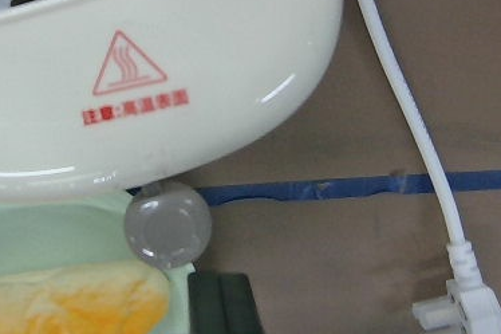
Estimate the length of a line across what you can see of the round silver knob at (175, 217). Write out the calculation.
Actual size ≈ 2.4 cm
Edges: (137, 256), (199, 194)
Size in the image = √((199 - 137)² + (256 - 194)²) = 88 px
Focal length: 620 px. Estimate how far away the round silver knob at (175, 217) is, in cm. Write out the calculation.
Depth = focal length × actual size / size in the image = 620 × 2.4 / 88 = 16.9 cm
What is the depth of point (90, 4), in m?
0.144
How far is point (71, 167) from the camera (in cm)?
14.8
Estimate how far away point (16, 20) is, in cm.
14.5
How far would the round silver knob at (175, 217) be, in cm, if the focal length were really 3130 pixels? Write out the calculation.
Depth = focal length × actual size / size in the image = 3130 × 2.4 / 88 = 85.4 cm
